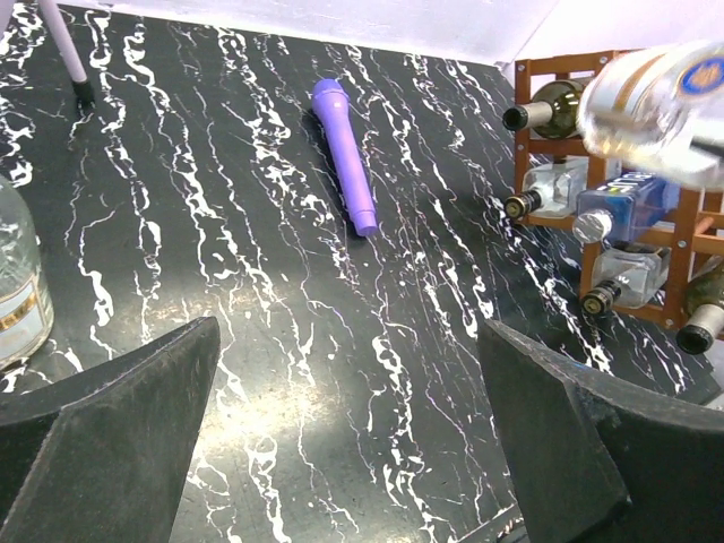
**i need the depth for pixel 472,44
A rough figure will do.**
Close to 88 centimetres.

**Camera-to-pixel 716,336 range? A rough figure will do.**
I'd say 44 centimetres.

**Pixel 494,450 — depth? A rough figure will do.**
Its depth is about 46 centimetres.

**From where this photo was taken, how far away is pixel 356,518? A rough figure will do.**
Roughly 37 centimetres.

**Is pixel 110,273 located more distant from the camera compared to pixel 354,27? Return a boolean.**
false

